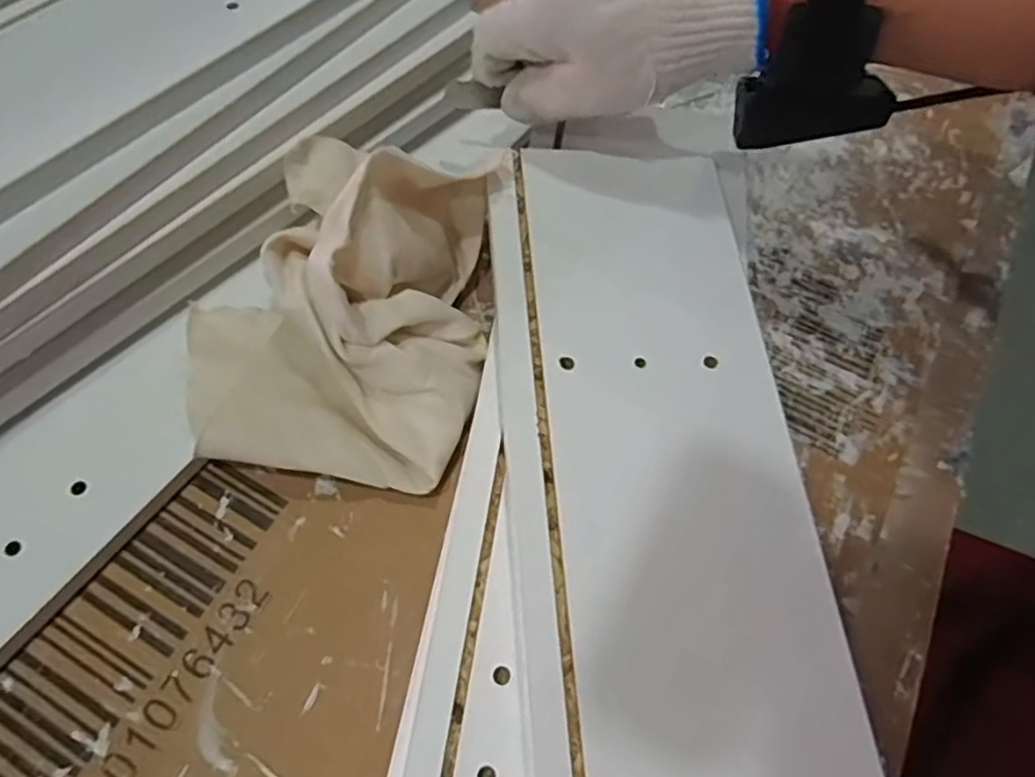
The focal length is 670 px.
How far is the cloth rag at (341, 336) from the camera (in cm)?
30.7
